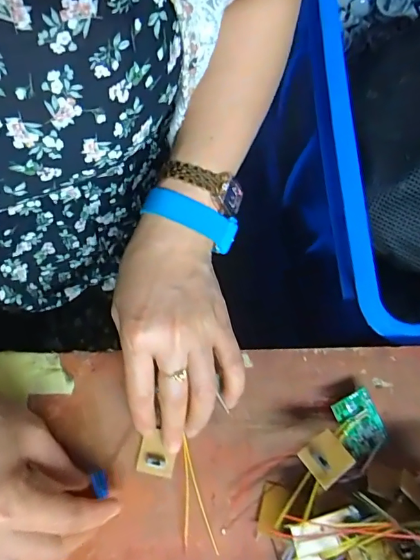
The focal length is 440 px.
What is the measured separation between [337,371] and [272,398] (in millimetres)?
54

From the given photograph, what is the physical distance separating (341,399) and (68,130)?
0.259m

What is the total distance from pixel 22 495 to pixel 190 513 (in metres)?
0.120

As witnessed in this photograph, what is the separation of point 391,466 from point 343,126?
0.282 metres

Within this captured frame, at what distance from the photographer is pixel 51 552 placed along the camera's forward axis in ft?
0.857

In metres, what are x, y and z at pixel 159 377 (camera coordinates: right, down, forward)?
(-0.033, 0.061, 0.288)

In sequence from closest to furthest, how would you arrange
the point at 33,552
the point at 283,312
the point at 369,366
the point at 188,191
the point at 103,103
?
the point at 103,103, the point at 33,552, the point at 188,191, the point at 369,366, the point at 283,312

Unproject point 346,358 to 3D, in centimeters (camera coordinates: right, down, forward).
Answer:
(10.3, 5.8, 34.3)

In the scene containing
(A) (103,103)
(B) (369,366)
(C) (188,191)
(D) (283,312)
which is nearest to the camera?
(A) (103,103)

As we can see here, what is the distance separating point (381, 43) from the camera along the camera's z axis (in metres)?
0.517

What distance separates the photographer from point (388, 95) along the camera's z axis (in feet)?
1.423

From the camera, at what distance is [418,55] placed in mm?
412

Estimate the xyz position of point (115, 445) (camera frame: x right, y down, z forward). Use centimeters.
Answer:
(-6.7, 11.5, 31.7)

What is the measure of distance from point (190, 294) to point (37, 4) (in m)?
0.179

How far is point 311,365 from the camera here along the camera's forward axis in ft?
1.112

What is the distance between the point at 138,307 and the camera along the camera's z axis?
27.6 cm

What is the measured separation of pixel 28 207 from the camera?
313mm

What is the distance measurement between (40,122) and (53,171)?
3.0cm

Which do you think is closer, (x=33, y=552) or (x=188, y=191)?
(x=33, y=552)

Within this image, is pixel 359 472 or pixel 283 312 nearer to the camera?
pixel 359 472

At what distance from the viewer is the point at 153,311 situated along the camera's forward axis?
0.273 metres

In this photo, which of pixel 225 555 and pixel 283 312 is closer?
pixel 225 555

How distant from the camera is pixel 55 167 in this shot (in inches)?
8.89
